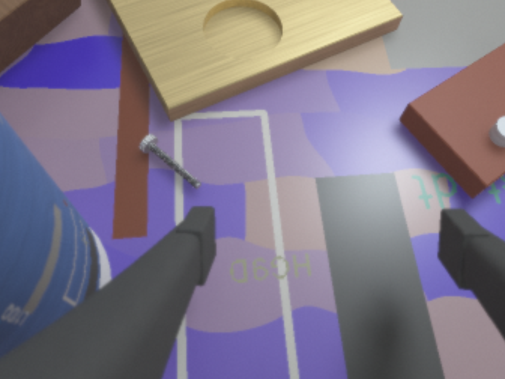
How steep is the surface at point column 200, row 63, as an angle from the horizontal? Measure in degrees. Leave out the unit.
0
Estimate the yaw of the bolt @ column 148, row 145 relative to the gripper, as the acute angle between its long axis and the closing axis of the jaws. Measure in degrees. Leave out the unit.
38
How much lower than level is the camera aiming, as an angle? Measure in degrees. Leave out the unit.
67
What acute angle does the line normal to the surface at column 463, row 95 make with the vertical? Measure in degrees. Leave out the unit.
0
